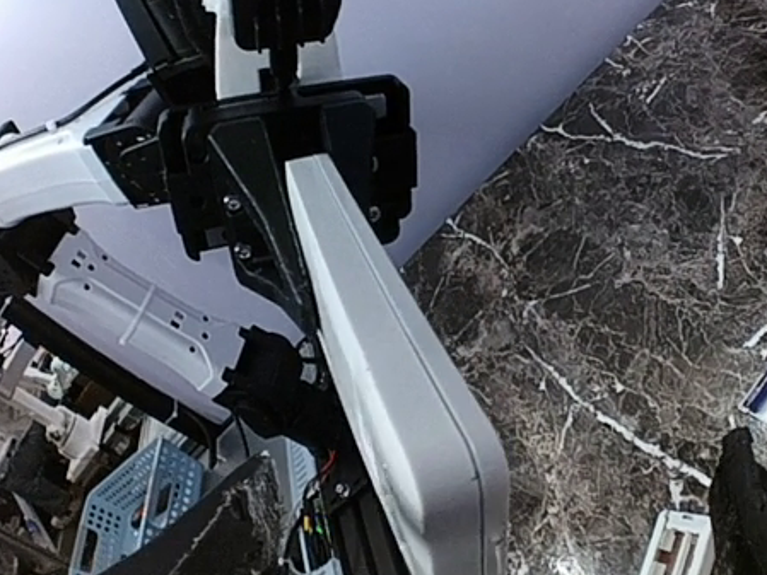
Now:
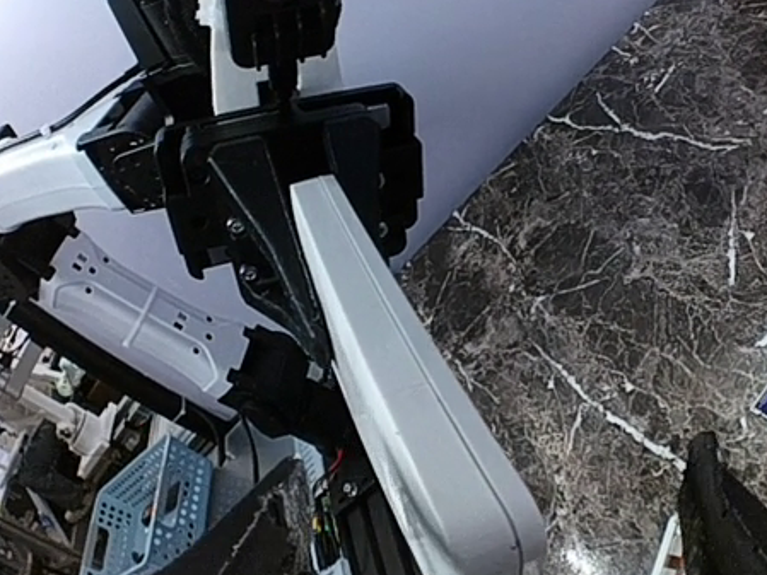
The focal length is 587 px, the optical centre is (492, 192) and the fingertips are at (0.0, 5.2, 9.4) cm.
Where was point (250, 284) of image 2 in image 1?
[244, 262]
